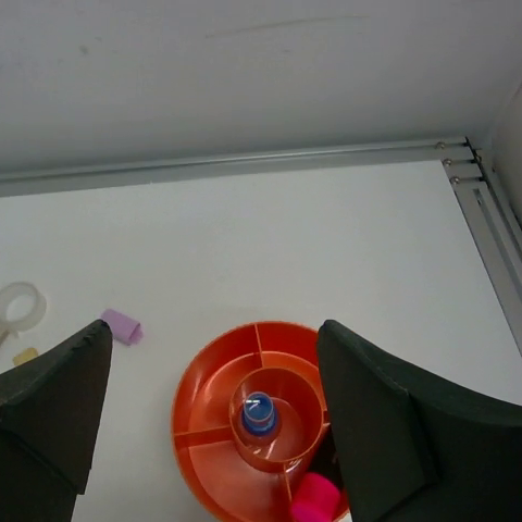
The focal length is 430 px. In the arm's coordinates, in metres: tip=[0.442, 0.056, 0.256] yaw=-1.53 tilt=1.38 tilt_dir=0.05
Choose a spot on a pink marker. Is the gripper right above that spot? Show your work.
Pink marker: pixel (314, 502)
Going straight down, the gripper lands at: (233, 418)
Gap right in the image ≈ 0.049 m
Gap up in the image ≈ -0.049 m
Image right, in the arm's axes = (cos(yaw), sin(yaw)) = (cos(-1.53), sin(-1.53)) = (0.041, -0.999)
Image up, in the arm's axes = (-sin(yaw), cos(yaw)) = (0.999, 0.041)
Move = gap right × image right + gap up × image up = 0.049 × (0.041, -0.999) + (-0.049) × (0.999, 0.041) = (-0.047, -0.051) m
Target = tip + move = (0.442, 0.056) + (-0.047, -0.051) = (0.395, 0.005) m
Length of the move = √((-0.047)² + (-0.051)²) = 0.069 m
Lined up (within 0.02 m)? 0.069 ≥ 0.02, so no
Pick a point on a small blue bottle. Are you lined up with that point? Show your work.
Small blue bottle: pixel (260, 412)
Going straight down, the gripper lands at: (233, 418)
Gap right in the image ≈ 0.018 m
Gap up in the image ≈ -0.004 m
Image right, in the arm's axes = (cos(yaw), sin(yaw)) = (cos(-1.53), sin(-1.53)) = (0.041, -0.999)
Image up, in the arm's axes = (-sin(yaw), cos(yaw)) = (0.999, 0.041)
Move = gap right × image right + gap up × image up = 0.018 × (0.041, -0.999) + (-0.004) × (0.999, 0.041) = (-0.003, -0.018) m
Target = tip + move = (0.442, 0.056) + (-0.003, -0.018) = (0.439, 0.038) m
Length of the move = √((-0.003)² + (-0.018)²) = 0.018 m
Lined up (within 0.02 m)? 0.018 < 0.02, so yes
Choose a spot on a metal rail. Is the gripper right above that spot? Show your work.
Metal rail: pixel (193, 169)
Going straight down, the gripper lands at: (233, 418)
Gap right in the image ≈ -0.048 m
Gap up in the image ≈ 0.339 m
Image right, in the arm's axes = (cos(yaw), sin(yaw)) = (cos(-1.53), sin(-1.53)) = (0.041, -0.999)
Image up, in the arm's axes = (-sin(yaw), cos(yaw)) = (0.999, 0.041)
Move = gap right × image right + gap up × image up = -0.048 × (0.041, -0.999) + 0.339 × (0.999, 0.041) = (0.337, 0.062) m
Target = tip + move = (0.442, 0.056) + (0.337, 0.062) = (0.779, 0.118) m
Length of the move = √(0.337² + 0.062²) = 0.343 m
Lined up (within 0.02 m)? 0.343 ≥ 0.02, so no
